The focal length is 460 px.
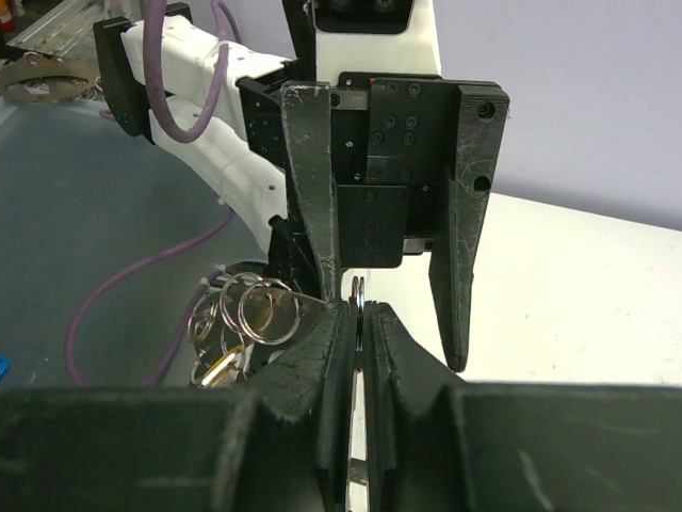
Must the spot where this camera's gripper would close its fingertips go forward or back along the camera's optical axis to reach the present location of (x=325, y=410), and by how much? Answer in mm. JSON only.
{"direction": "back", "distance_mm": 70}

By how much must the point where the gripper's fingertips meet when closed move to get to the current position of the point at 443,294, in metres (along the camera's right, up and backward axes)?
(0.040, 0.001, -0.055)

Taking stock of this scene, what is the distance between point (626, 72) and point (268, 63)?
471 millimetres

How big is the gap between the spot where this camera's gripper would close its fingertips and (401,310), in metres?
0.425

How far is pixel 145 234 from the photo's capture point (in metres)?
0.585

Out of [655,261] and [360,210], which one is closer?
[360,210]

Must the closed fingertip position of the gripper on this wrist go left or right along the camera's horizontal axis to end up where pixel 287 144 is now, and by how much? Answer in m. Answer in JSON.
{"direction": "left", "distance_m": 0.028}

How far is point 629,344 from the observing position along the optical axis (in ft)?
1.897

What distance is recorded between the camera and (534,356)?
1.803ft

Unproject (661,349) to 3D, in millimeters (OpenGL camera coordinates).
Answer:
(422, -123, -580)

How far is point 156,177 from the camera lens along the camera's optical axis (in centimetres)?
64.8

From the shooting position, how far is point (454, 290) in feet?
0.621

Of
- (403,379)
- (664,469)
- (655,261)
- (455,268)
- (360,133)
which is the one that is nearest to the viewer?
(664,469)

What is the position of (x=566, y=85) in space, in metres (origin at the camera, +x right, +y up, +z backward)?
(0.300, 0.226, -0.593)

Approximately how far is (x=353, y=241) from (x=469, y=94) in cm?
9.0

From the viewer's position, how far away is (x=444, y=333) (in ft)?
0.649

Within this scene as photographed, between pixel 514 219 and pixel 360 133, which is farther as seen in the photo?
pixel 514 219

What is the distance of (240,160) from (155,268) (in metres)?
0.185

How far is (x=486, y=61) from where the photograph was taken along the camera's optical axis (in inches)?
23.04

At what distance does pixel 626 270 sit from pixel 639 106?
23.4 centimetres

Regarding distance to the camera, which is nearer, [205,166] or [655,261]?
[205,166]

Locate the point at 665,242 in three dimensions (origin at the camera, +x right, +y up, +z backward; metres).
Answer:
(0.523, 0.022, -0.710)

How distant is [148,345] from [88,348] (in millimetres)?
57

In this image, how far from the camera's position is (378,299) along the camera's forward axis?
0.573 m

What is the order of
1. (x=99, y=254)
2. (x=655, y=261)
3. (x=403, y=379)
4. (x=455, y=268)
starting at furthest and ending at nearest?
1. (x=655, y=261)
2. (x=99, y=254)
3. (x=455, y=268)
4. (x=403, y=379)

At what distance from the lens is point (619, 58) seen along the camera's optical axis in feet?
1.814

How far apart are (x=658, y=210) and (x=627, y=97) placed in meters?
0.243
